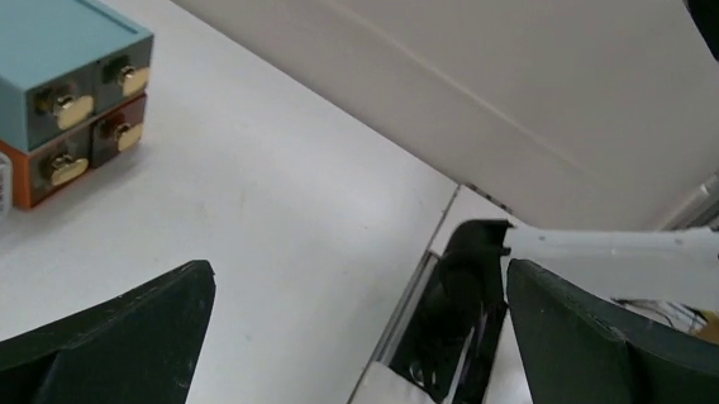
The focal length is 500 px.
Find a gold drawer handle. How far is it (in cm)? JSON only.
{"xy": [66, 170], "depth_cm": 48.3}
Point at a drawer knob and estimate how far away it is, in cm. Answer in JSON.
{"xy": [132, 79], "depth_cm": 49.5}
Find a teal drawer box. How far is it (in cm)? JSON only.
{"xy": [56, 57], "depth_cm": 42.7}
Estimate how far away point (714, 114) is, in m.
0.650
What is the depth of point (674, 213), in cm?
73.3
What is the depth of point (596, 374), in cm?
9.0
